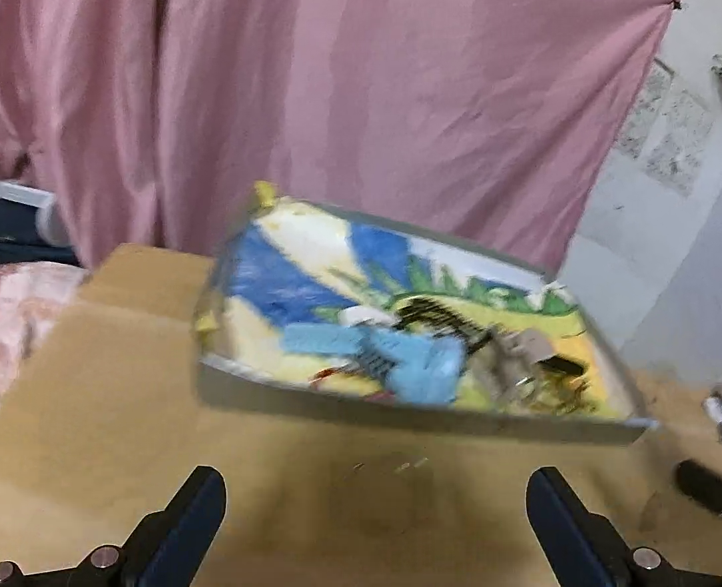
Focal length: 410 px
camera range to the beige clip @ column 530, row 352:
267 millimeters.
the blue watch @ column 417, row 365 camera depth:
230 millimeters.
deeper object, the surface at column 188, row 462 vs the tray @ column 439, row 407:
The tray @ column 439, row 407.
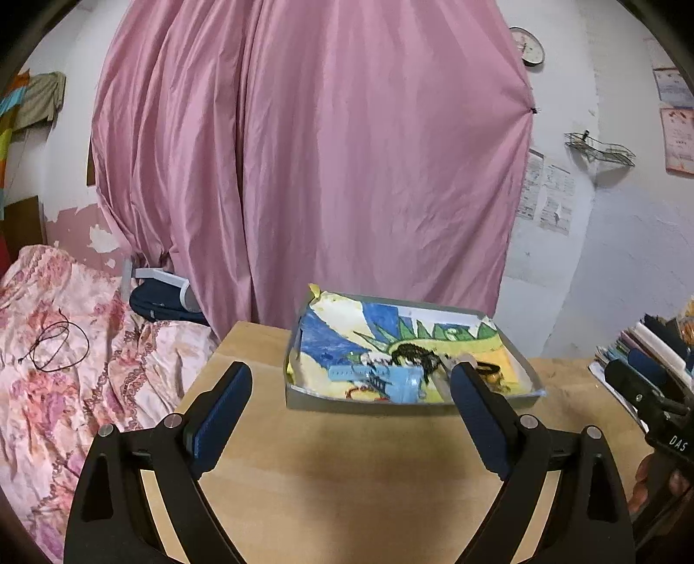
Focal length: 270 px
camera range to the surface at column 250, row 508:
154 millimeters.
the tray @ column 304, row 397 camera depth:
256 millimeters.
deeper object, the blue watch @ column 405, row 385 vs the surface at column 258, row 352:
The surface at column 258, row 352.
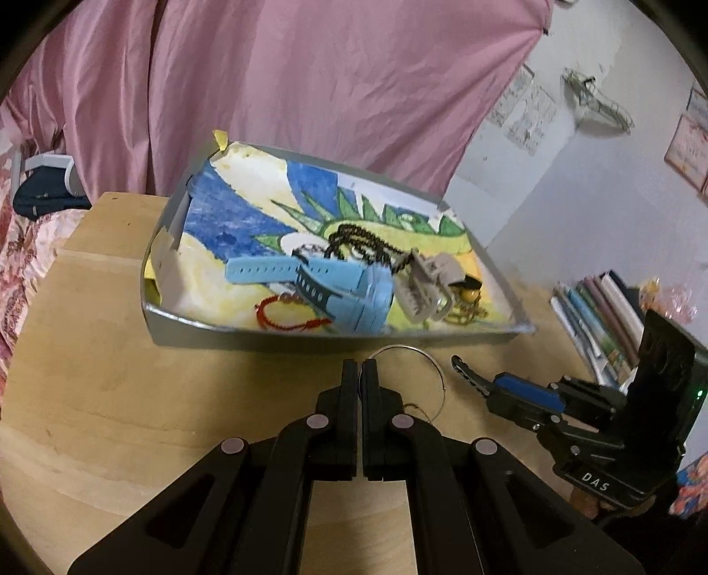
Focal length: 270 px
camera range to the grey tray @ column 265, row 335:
132 millimeters.
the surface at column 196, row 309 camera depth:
144 millimeters.
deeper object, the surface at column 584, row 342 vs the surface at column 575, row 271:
The surface at column 575, row 271.
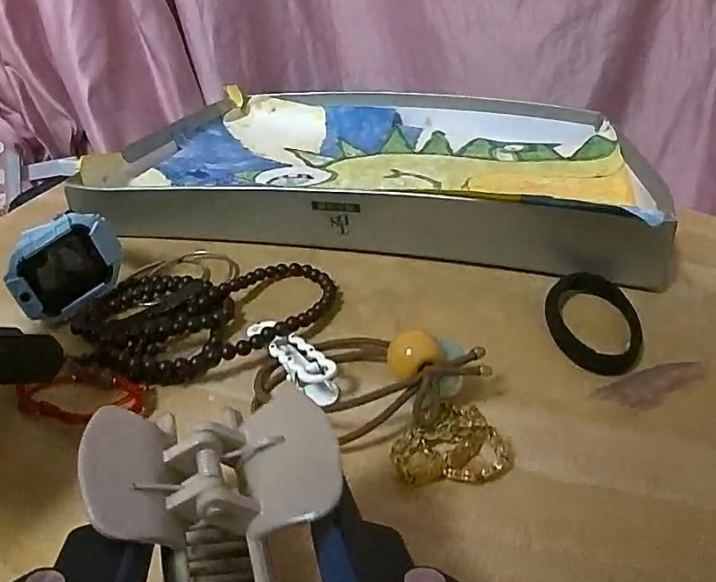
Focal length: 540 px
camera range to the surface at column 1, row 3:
901 millimeters.
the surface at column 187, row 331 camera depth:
213 millimeters.
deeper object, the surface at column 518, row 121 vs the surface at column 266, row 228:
The surface at column 518, row 121.
